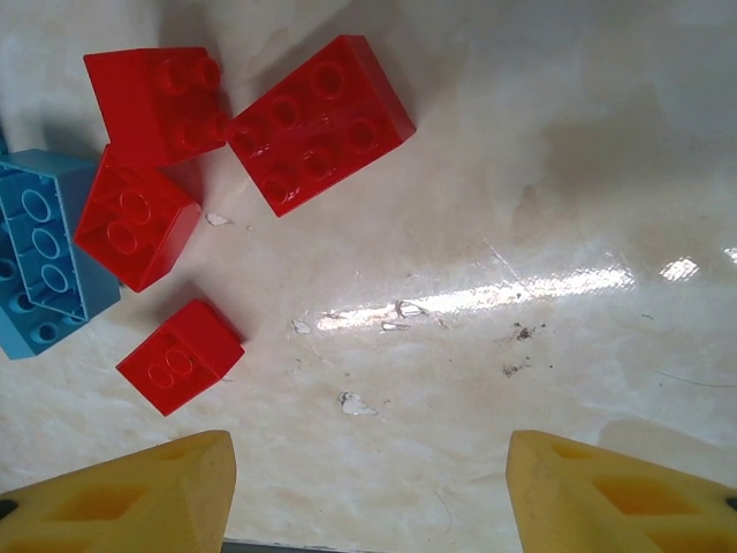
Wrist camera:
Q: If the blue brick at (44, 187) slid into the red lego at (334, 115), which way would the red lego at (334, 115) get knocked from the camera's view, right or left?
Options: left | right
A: right
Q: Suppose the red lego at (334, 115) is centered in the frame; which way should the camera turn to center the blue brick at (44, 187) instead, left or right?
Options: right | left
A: left
